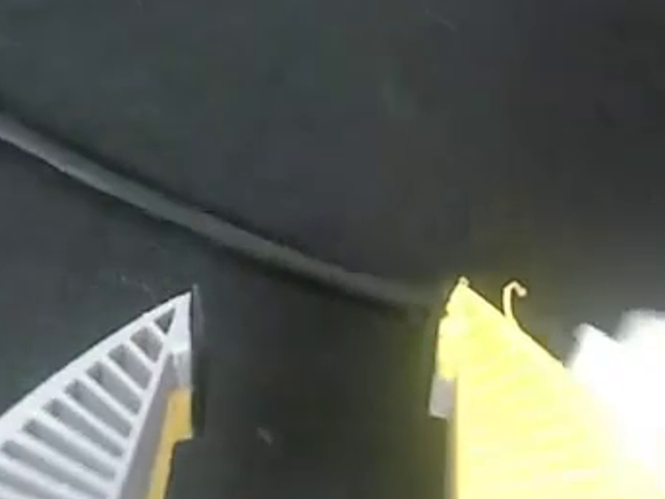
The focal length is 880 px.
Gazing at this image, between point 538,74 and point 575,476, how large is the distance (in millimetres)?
93

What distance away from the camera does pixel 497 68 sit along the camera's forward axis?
0.164m

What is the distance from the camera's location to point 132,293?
5.86 inches

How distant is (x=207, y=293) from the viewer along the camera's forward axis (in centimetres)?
15.1

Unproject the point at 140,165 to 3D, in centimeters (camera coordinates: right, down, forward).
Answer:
(-3.3, -1.4, 15.0)

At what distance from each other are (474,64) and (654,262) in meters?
0.050

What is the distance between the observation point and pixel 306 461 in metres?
0.155

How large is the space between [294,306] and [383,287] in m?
0.016

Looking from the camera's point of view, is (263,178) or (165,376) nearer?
(165,376)

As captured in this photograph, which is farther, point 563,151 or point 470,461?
point 563,151

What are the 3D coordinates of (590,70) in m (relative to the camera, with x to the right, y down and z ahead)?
(0.049, -0.034, 0.168)

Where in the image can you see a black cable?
(91, 175)

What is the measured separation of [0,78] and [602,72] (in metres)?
0.110

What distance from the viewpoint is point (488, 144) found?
0.535 feet

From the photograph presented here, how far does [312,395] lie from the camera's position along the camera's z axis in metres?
0.155

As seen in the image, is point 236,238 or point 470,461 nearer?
point 470,461

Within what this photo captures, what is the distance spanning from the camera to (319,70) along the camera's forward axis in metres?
0.157

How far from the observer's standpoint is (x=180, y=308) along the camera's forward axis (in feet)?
0.399
